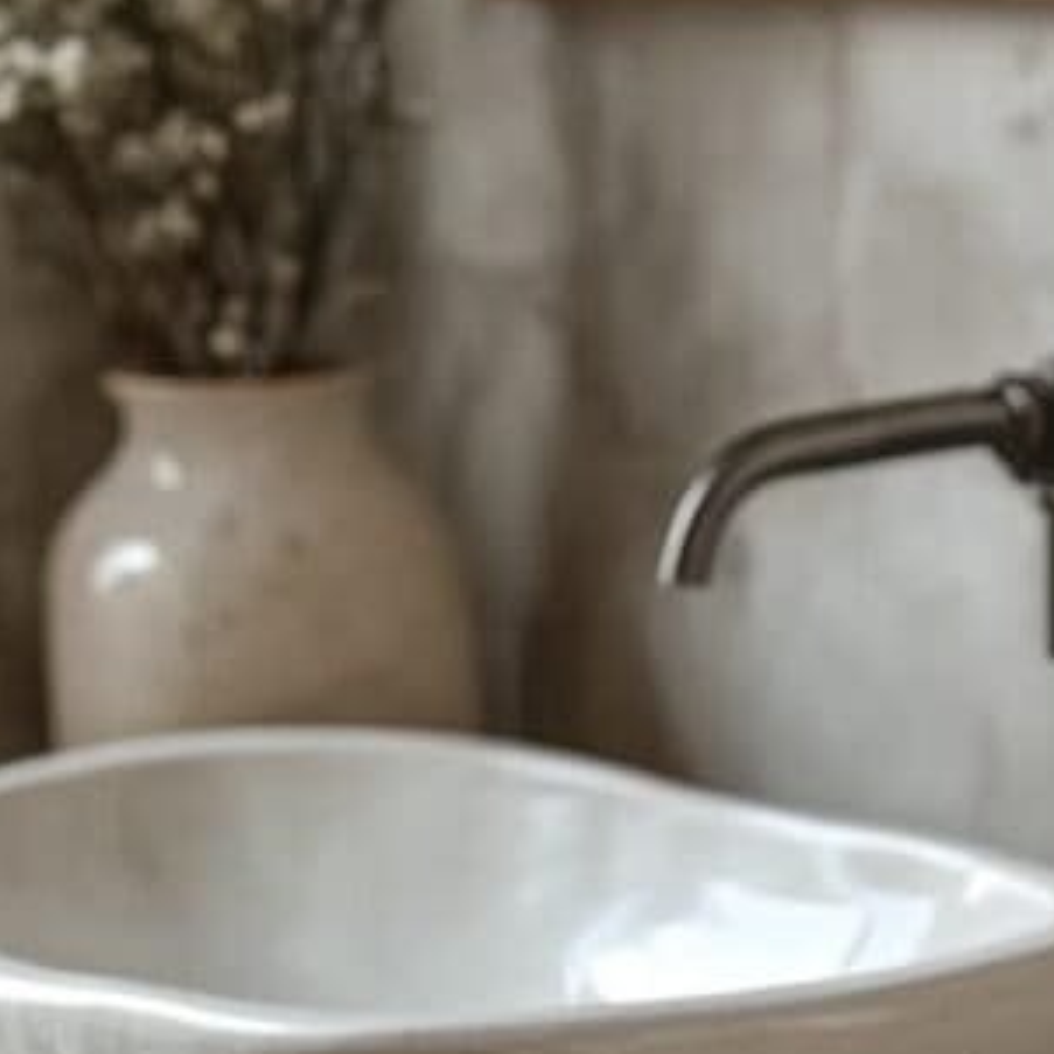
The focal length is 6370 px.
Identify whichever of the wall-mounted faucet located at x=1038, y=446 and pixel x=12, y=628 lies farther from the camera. pixel x=12, y=628
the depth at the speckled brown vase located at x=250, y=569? 234.6 cm
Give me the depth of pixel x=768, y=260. 231.5 cm
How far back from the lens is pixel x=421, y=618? 237.4 cm
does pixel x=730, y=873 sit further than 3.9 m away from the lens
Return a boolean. false
